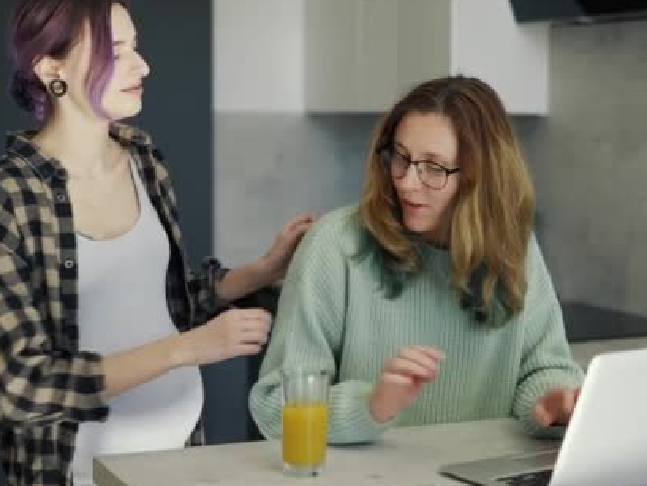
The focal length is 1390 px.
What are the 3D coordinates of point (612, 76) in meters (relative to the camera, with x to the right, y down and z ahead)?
(0.74, -0.43, 3.53)

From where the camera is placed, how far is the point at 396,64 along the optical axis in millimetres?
3745

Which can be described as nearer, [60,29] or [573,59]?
[60,29]

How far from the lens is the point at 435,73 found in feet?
11.7

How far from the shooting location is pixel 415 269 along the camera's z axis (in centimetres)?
217

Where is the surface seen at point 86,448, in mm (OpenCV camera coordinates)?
(-387, 336, 2282)

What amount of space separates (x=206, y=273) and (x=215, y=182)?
5.32 feet

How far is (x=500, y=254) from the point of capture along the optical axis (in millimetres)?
2150

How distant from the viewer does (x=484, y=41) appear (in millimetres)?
3538

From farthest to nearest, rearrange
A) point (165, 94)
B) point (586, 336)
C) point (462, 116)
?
point (165, 94)
point (586, 336)
point (462, 116)

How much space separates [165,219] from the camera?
7.79 feet

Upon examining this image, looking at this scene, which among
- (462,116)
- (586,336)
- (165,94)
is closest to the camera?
(462,116)

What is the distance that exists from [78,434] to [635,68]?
1.83 metres

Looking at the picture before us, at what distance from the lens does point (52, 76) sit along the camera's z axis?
2219 millimetres

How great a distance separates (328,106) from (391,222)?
2.04m

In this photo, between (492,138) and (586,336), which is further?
(586,336)

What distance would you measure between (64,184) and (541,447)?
0.85 m

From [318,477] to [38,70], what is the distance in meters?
0.86

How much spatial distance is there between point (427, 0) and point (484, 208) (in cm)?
155

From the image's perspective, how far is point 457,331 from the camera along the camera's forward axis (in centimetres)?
222

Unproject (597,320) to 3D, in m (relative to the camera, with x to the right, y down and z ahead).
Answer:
(0.68, 0.19, 3.43)

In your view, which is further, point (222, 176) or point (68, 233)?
point (222, 176)

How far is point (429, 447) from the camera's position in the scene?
6.30 ft
